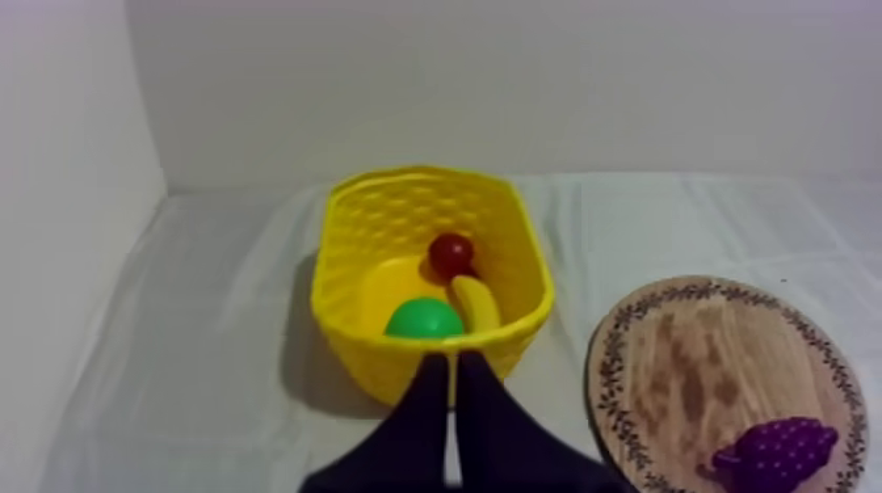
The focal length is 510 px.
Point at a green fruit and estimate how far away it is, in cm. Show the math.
Position in the image: (423, 319)
Edges: (391, 318), (460, 318)
Span in the image = 460 - 391 = 69 px
Physical span ≈ 6.0 cm
Depth = focal length · physical span / span in the image = 510 · 6.0 / 69 = 44.3 cm
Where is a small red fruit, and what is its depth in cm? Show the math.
Position in the image: (450, 252)
Edges: (428, 260), (473, 255)
Span in the image = √((473 - 428)² + (260 - 255)²) = 45 px
Physical span ≈ 4.7 cm
Depth = focal length · physical span / span in the image = 510 · 4.7 / 45 = 53.3 cm
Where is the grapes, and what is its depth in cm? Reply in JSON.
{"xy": [772, 453], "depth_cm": 32.9}
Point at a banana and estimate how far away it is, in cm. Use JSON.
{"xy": [475, 304], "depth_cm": 47.7}
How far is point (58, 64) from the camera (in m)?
0.40
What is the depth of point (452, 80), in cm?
63.6
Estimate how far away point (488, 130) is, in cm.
68.1
